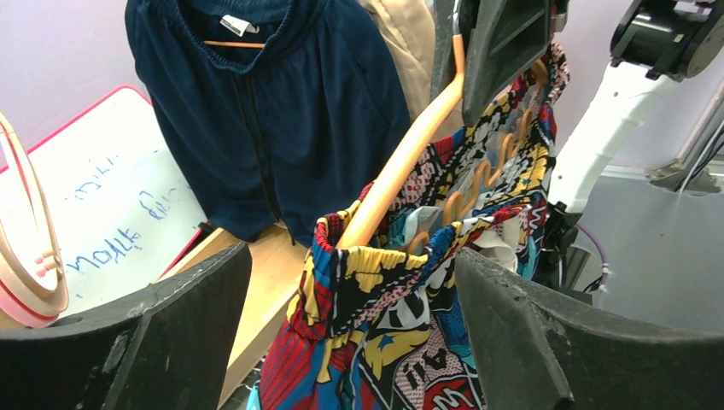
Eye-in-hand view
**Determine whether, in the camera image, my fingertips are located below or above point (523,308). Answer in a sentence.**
The fingertips appear above point (523,308) in the camera image.

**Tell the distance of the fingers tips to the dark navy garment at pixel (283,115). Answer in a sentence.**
The dark navy garment is 17.4 inches away.

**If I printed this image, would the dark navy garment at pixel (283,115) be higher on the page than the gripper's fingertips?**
Yes.

